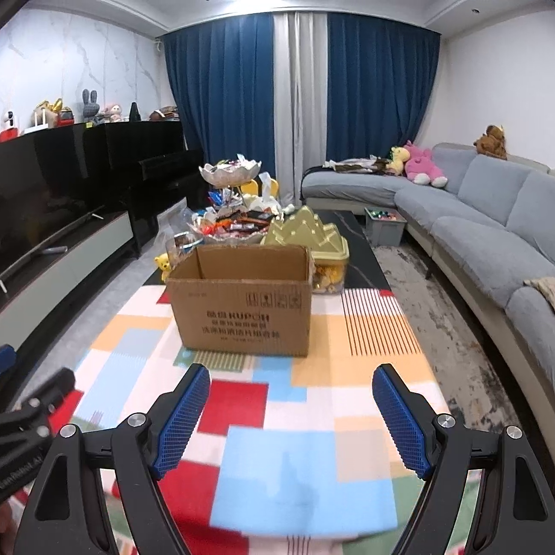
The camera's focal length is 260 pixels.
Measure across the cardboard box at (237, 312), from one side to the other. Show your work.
Actual span ≈ 20.6 cm
Opposite edges: (236, 352), (240, 245)
Span in the image = √((240 − 236)² + (352 − 245)²) = 107 px
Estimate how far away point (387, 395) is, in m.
0.101
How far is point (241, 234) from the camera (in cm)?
70.3
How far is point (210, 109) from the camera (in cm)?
219.2
